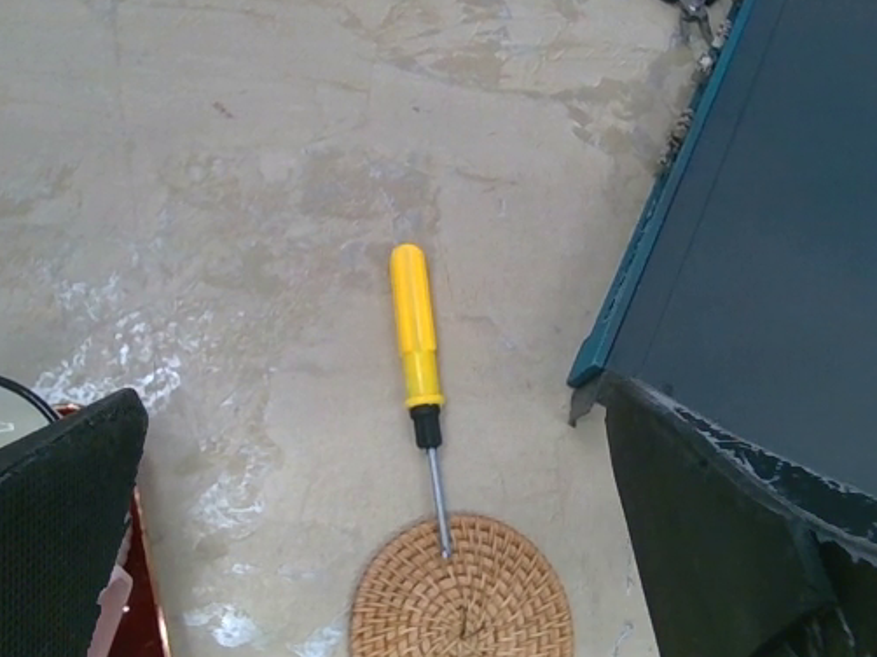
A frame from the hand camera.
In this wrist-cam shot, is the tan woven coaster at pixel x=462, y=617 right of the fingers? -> Yes.
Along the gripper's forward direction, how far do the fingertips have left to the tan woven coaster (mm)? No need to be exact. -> 26 mm.
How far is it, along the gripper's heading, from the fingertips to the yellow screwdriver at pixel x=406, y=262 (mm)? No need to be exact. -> 170 mm.
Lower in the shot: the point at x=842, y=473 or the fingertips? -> The point at x=842, y=473.
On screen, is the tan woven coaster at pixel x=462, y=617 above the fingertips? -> No.
